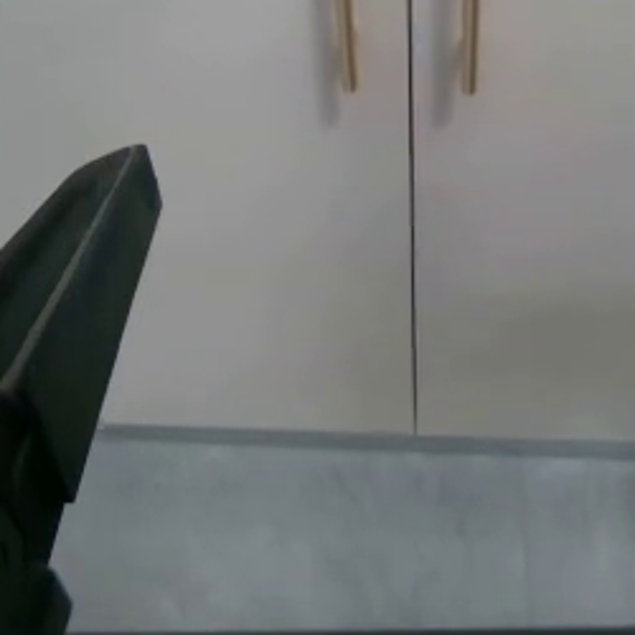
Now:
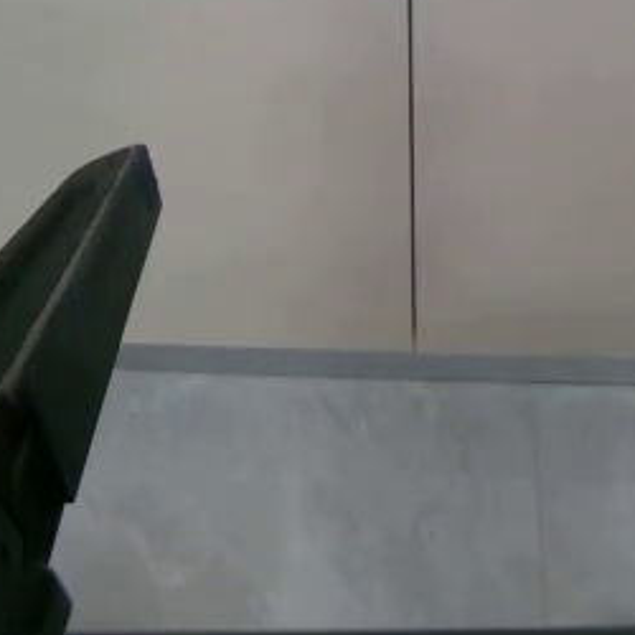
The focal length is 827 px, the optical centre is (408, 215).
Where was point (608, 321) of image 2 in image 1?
[587, 410]
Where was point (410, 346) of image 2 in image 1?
[410, 429]
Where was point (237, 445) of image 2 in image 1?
[255, 514]
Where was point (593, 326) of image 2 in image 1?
[574, 414]
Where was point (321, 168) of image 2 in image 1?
[332, 290]
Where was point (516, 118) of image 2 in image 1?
[504, 252]
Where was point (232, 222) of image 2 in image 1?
[253, 331]
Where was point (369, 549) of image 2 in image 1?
[375, 614]
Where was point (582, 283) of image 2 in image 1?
[564, 380]
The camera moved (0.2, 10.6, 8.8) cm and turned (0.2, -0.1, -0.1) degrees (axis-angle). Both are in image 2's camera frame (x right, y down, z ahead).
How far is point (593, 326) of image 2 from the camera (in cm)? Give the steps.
In image 1: (574, 414)
Lens distortion: small
Corrected for the turn = (574, 414) rotated by (-0.2, 0.1, 0.1) degrees = (575, 417)
Shift in y = 417 - 326 = 91 px
Pixels from centre = 417 - 215 = 202 px
Depth = (focal length * move down - pixels from centre * move ahead) / shift = (827 * 10.6 - 202 * 8.8) / 91 = (8766.2 - 1777.6) / 91 = 6988.6 / 91 = 76.8 cm
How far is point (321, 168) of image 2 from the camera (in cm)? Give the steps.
In image 1: (332, 290)
Lens distortion: small
Corrected for the turn = (332, 290) rotated by (-0.2, 0.1, 0.1) degrees = (333, 293)
Shift in y = 293 - 168 = 125 px
Pixels from centre = 293 - 215 = 78 px
Depth = (focal length * move down - pixels from centre * move ahead) / shift = (827 * 10.6 - 78 * 8.8) / 125 = (8766.2 - 686.4) / 125 = 8079.8 / 125 = 64.6 cm
